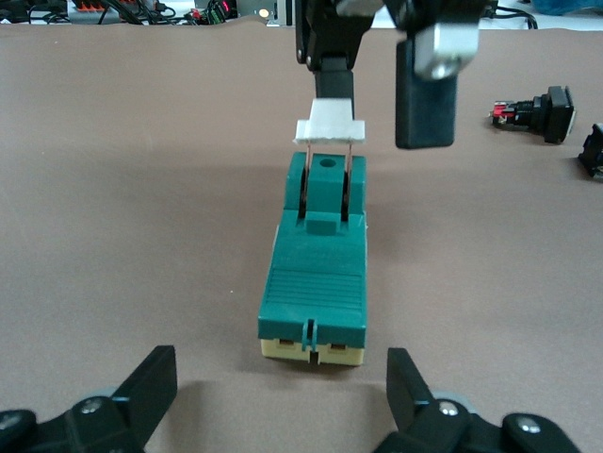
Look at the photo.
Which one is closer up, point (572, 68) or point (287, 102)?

point (287, 102)

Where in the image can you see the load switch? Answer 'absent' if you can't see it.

(316, 274)

